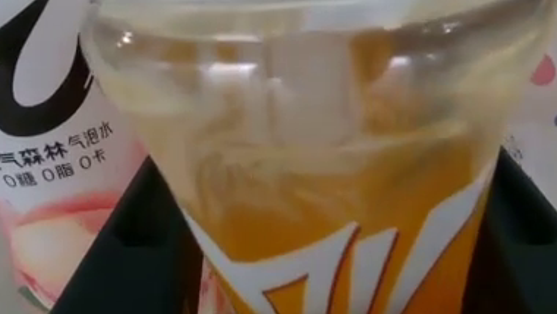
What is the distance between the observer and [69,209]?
0.360 feet

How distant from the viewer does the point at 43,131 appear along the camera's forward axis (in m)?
0.099

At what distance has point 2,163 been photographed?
0.102 meters

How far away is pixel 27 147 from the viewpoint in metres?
0.100

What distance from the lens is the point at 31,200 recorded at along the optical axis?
107 millimetres
